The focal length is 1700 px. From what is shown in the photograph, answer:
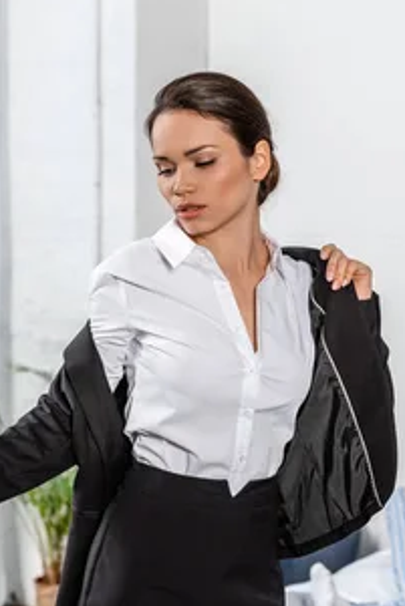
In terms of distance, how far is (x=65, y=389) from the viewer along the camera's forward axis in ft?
7.24

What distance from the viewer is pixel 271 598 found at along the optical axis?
2.28 metres

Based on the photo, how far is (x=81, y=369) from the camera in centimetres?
220

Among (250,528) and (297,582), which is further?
(297,582)

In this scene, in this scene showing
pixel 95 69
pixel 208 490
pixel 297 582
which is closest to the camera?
pixel 208 490

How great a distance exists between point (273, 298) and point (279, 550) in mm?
346

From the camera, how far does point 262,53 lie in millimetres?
4690

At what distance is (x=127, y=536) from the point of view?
222 cm

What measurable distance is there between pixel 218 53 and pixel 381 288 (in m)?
0.83

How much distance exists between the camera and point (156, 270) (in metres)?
2.23

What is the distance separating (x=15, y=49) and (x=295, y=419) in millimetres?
2536

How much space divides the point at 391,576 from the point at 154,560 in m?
1.73

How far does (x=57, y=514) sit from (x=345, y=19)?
152cm

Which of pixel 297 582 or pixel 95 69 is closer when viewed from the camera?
pixel 297 582

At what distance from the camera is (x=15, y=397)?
4701 millimetres

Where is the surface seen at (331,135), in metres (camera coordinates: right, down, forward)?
(0.35, -0.45, 4.60)

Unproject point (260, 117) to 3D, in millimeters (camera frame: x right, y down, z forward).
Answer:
(78, -248, 2276)

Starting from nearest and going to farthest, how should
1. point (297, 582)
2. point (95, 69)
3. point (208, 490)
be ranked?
point (208, 490)
point (297, 582)
point (95, 69)

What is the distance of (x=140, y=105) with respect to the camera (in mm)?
4512

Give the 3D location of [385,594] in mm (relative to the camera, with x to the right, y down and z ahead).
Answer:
(398, 634, 3704)

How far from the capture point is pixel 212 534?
7.26 ft

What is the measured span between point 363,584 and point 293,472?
5.06 feet

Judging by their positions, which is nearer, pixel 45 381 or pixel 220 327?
pixel 220 327
